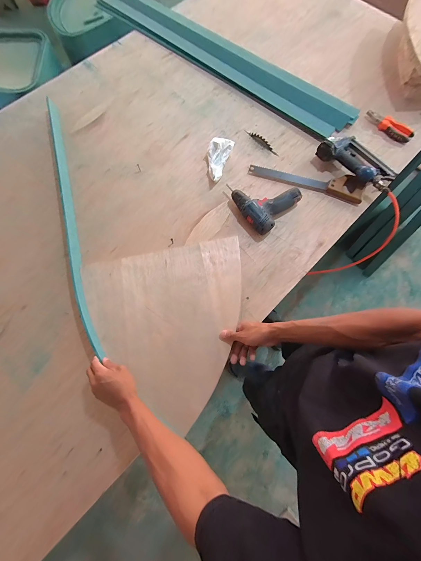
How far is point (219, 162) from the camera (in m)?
0.760
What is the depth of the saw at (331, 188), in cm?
77.0
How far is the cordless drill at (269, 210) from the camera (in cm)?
72.3
